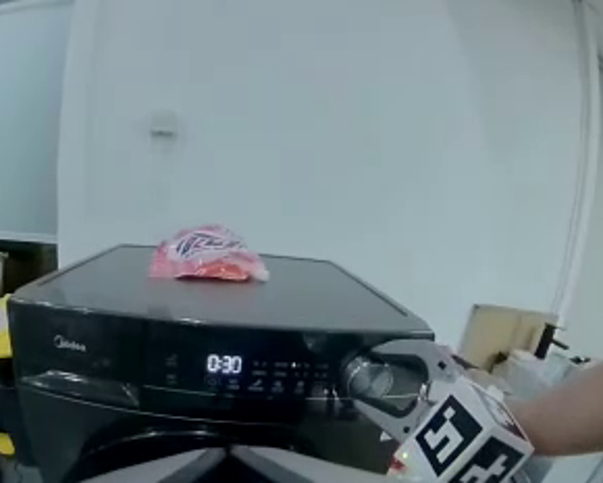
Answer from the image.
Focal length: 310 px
The photo places point [25, 21] at a depth of 103.0 centimetres.
The photo places point [140, 359] at a depth of 32.1 centimetres.
The photo places point [3, 217] at a depth of 112.0 centimetres.
The photo places point [433, 125] at a depth of 120.1 centimetres.
